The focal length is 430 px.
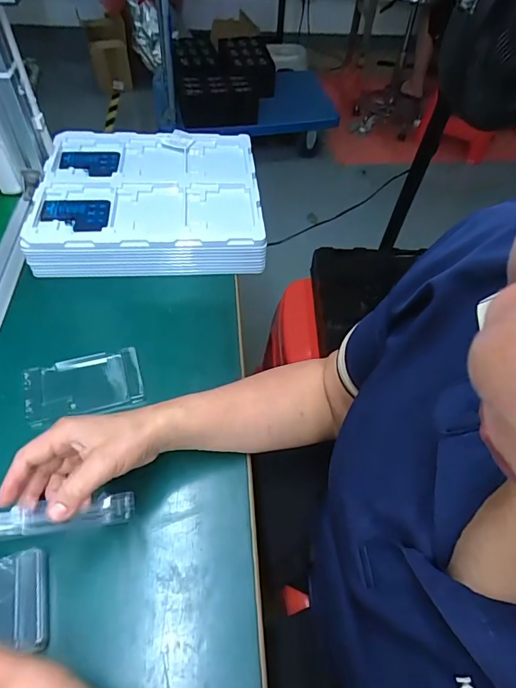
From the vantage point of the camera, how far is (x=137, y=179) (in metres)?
0.651

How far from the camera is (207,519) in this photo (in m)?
0.417

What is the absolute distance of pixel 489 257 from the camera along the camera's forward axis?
243 millimetres

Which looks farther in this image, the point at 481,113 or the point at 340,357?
the point at 481,113

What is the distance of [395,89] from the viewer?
2058 mm

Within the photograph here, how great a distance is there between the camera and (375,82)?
7.684 ft

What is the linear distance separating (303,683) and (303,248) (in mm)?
866

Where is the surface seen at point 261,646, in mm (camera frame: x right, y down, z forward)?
(3, 254, 365)

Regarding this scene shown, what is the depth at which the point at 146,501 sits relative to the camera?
419mm

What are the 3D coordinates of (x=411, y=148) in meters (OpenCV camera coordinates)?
(0.743, -0.945, 2.097)

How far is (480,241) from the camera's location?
25.7 cm

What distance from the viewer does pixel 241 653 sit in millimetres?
356

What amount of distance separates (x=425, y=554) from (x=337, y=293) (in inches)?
27.40

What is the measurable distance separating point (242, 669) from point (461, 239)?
36.5 centimetres

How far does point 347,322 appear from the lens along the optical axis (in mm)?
880

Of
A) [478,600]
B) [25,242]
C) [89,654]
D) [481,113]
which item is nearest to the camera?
[478,600]

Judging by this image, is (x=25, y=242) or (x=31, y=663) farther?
(x=25, y=242)

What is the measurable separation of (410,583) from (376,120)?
2.266 metres

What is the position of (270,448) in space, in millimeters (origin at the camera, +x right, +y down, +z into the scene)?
(13, 110, 456)

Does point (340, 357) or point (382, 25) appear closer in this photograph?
point (340, 357)

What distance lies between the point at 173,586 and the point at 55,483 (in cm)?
14.3

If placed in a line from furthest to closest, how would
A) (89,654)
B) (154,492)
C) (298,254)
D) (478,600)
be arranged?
(298,254) > (154,492) > (89,654) > (478,600)

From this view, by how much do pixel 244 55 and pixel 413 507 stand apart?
217.8 centimetres
